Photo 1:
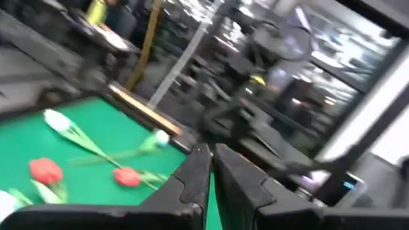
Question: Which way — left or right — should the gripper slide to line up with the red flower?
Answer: Left.

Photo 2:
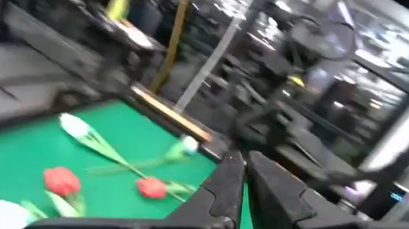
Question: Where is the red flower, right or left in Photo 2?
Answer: Left.

